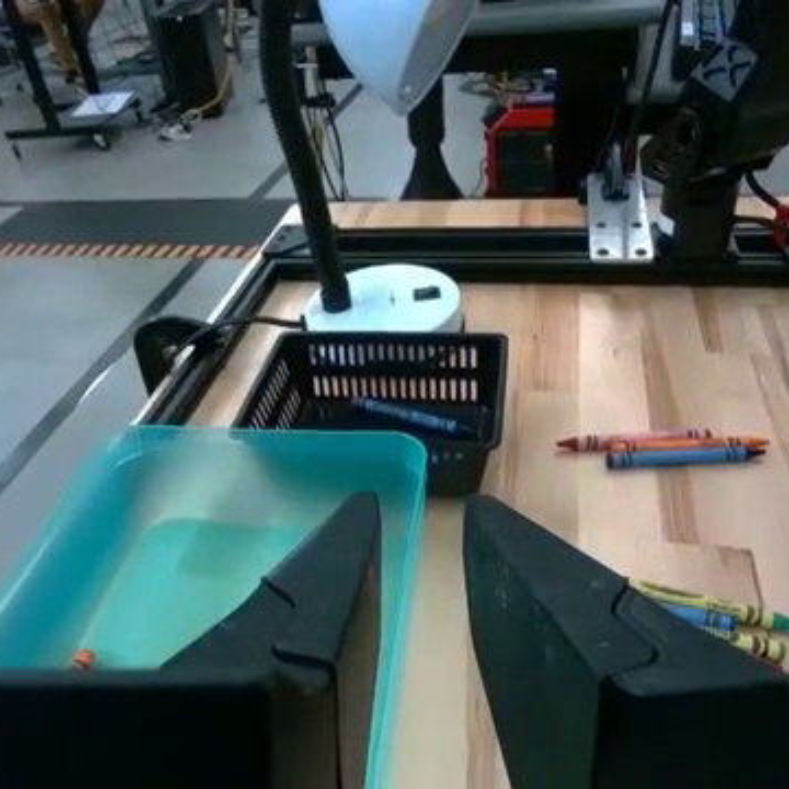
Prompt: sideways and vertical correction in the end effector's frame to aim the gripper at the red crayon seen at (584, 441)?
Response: right: 12.9 cm; down: 11.9 cm

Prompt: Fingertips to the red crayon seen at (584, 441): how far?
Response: 35.7 cm

